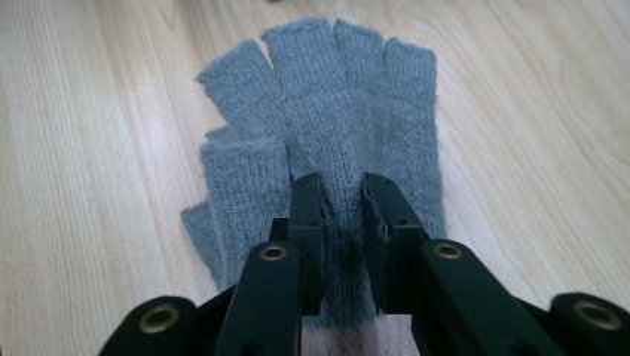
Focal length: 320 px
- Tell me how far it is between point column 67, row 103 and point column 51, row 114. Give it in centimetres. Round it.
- 1 centimetre.
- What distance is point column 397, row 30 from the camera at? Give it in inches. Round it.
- 8 inches.
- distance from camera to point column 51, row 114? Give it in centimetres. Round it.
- 19 centimetres.
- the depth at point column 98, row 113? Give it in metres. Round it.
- 0.19 metres.
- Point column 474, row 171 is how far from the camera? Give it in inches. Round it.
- 7 inches.
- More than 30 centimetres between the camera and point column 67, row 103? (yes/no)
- No.
